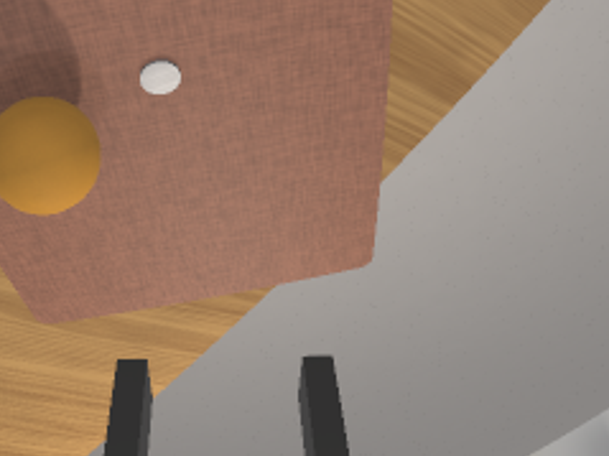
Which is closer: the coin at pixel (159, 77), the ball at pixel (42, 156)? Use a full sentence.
Out of the coin at pixel (159, 77) and the ball at pixel (42, 156), closest to the camera is the ball.

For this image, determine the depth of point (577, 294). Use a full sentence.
The estimated depth of point (577, 294) from the camera is 248.9 centimetres.

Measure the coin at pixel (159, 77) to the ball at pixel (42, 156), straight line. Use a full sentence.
The straight-line distance between the coin at pixel (159, 77) and the ball at pixel (42, 156) is 7.2 centimetres.

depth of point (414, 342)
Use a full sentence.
The range from the camera to point (414, 342) is 242.1 centimetres.

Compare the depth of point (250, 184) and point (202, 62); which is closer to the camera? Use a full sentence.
Between point (202, 62) and point (250, 184), the nearer to the camera turns out to be point (202, 62).

